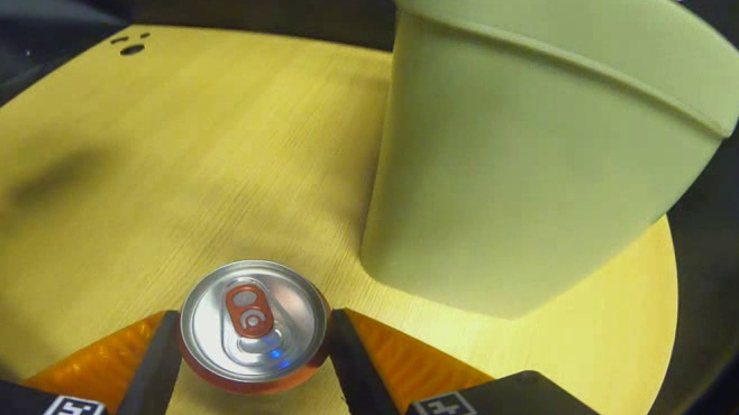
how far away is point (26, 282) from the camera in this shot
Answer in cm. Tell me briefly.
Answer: Point (26, 282) sits 22.1 cm from the camera.
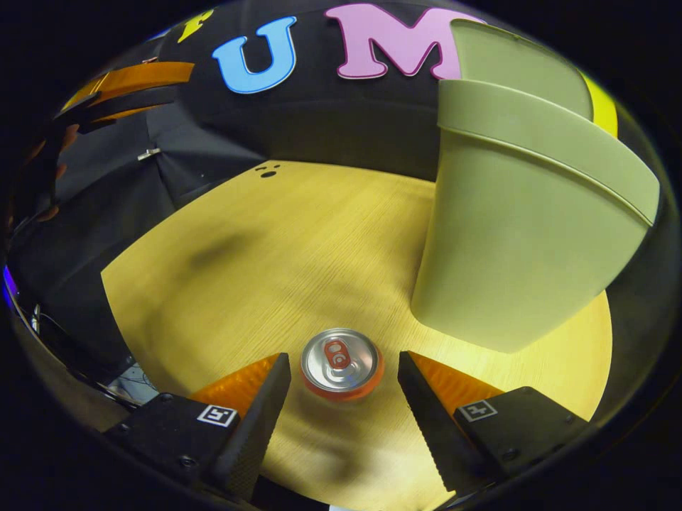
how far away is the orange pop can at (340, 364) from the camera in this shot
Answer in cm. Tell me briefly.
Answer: The orange pop can at (340, 364) sits 12.0 cm from the camera.
